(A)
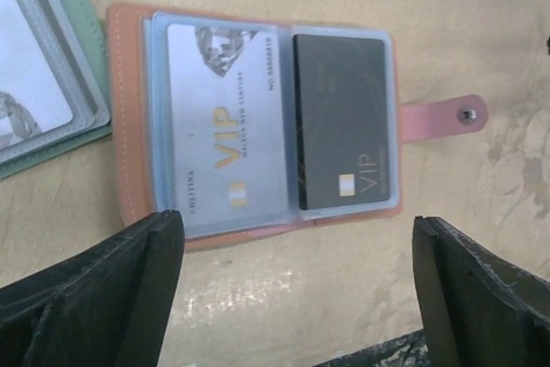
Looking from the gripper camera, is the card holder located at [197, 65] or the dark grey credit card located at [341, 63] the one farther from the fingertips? dark grey credit card
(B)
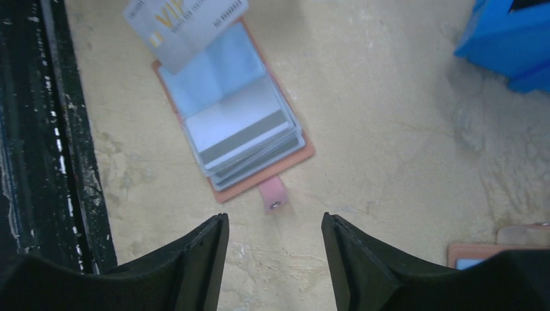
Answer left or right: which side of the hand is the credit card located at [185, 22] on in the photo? left
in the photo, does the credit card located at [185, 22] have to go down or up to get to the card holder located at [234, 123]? down
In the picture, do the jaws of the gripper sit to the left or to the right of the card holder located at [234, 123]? right
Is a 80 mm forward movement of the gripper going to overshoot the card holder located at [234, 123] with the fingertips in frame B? no
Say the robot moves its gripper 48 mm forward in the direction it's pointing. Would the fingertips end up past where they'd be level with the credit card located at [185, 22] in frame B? no
